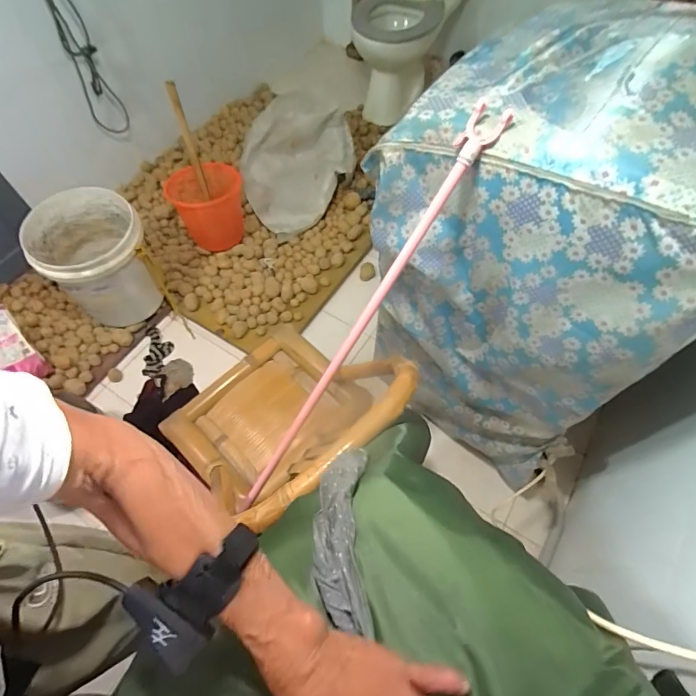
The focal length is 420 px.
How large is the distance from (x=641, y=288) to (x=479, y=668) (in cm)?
46.3

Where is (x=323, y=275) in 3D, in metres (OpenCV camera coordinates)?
(-0.082, -0.245, 1.426)

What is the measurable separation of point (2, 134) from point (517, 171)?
1.731m

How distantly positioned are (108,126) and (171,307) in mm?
696

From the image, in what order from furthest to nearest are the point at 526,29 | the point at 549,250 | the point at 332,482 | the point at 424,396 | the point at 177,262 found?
the point at 177,262
the point at 424,396
the point at 526,29
the point at 549,250
the point at 332,482

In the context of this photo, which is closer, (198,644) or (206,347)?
(198,644)

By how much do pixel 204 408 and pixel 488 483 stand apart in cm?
82.3

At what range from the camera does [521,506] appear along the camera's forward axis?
116.6 cm

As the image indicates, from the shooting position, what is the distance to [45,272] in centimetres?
107.5

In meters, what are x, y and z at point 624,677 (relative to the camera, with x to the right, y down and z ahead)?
(0.218, 0.260, 0.332)

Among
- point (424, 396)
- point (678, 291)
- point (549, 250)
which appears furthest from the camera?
point (424, 396)

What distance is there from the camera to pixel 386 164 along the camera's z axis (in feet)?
2.080

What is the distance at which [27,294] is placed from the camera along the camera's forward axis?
4.611 feet

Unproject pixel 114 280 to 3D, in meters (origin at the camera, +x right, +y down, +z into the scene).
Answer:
(-0.621, -0.179, 1.118)

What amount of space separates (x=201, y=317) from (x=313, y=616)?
1197mm

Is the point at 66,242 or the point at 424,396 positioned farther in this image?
the point at 66,242

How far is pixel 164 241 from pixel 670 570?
5.306ft

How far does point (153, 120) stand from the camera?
154.7cm

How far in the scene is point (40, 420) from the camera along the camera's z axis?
234 millimetres

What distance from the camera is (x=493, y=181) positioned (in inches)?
21.84

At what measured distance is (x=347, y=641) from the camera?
12.81 inches

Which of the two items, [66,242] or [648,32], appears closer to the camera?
[648,32]

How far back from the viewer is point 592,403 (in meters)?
0.735
